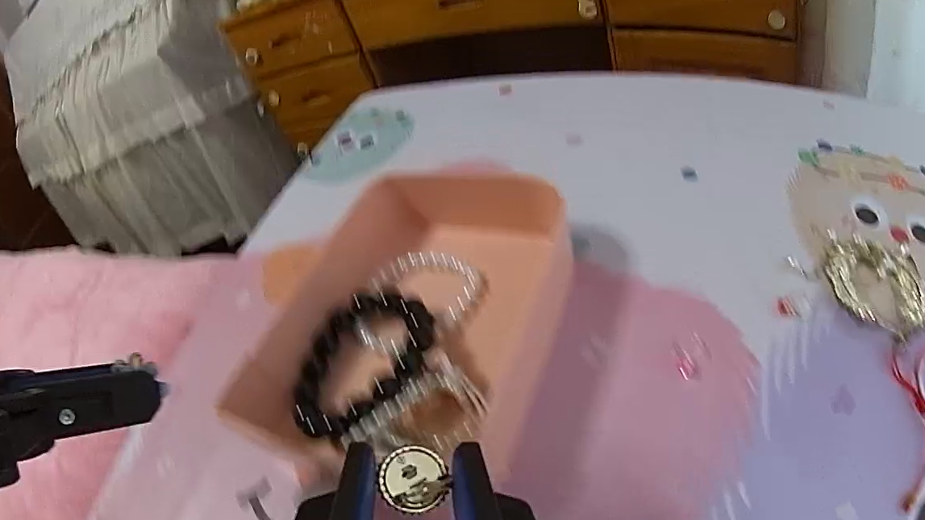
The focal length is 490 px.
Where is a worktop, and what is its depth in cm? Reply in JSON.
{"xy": [653, 136], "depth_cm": 30.5}
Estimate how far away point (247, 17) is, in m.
0.90
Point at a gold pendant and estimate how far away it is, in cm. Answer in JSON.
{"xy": [413, 480], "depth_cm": 12.3}
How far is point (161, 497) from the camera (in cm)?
26.6
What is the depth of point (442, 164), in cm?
36.2
